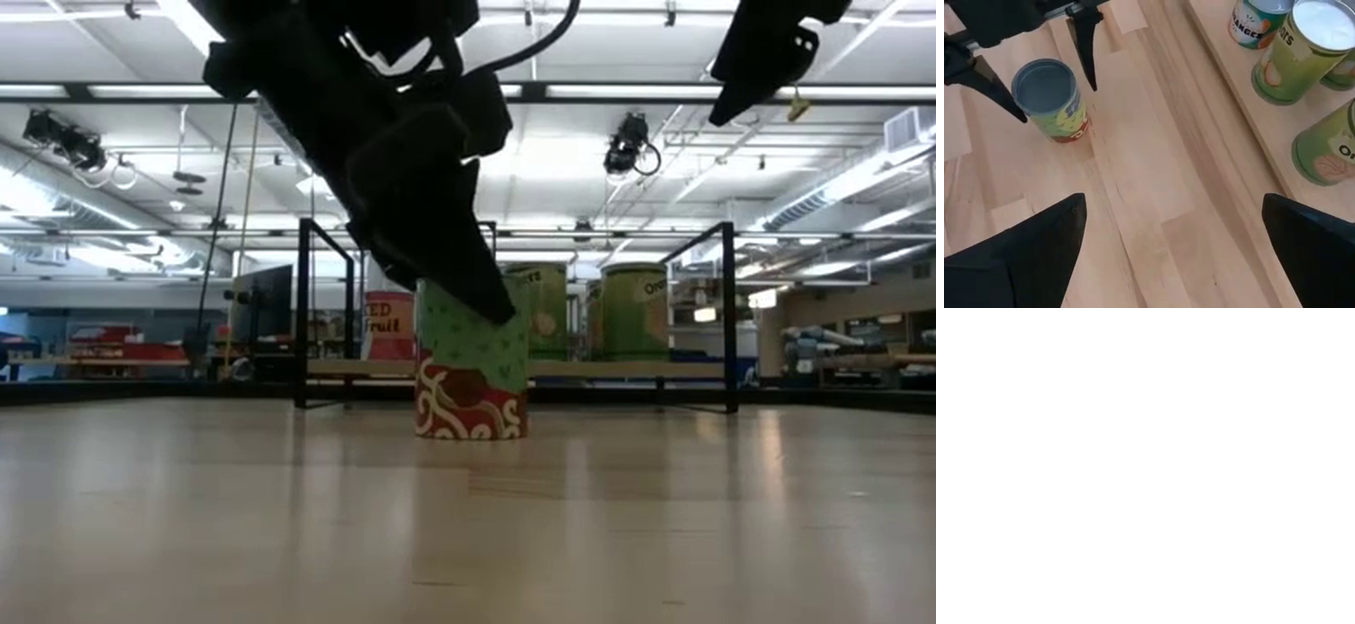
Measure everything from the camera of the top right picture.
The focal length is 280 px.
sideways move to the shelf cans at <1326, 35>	Right: 139 millimeters.
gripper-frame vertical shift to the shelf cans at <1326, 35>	Up: 70 millimeters.
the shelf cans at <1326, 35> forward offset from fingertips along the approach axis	166 millimeters.
